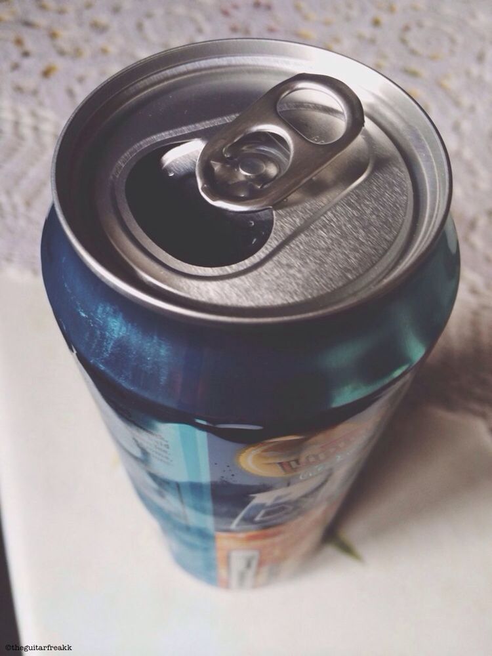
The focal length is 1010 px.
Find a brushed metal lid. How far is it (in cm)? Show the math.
Location: (263, 243)
Edge pixels: (53, 174), (447, 200)
Span in the image = √((447 − 53)² + (200 − 174)²) = 395 px
Physical span ≈ 5.5 cm
Depth = focal length × physical span / span in the image = 1010 × 5.5 / 395 = 14.1 cm
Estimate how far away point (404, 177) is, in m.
0.14
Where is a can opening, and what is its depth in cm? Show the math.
Location: (191, 217)
Edge pixels: (126, 182), (255, 252)
Span in the image = √((255 − 126)² + (252 − 182)²) = 147 px
Physical span ≈ 2.1 cm
Depth = focal length × physical span / span in the image = 1010 × 2.1 / 147 = 14.4 cm
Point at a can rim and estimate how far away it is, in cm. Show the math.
Location: (247, 319)
Edge pixels: (60, 221), (444, 224)
Span in the image = √((444 − 60)² + (224 − 221)²) = 384 px
Physical span ≈ 4.7 cm
Depth = focal length × physical span / span in the image = 1010 × 4.7 / 384 = 12.4 cm
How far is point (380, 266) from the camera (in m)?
0.14
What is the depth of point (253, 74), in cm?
15.3
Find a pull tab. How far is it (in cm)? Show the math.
Location: (268, 157)
Edge pixels: (203, 195), (353, 93)
Span in the image = √((353 − 203)² + (195 − 93)²) = 181 px
Physical span ≈ 2.5 cm
Depth = focal length × physical span / span in the image = 1010 × 2.5 / 181 = 14.0 cm
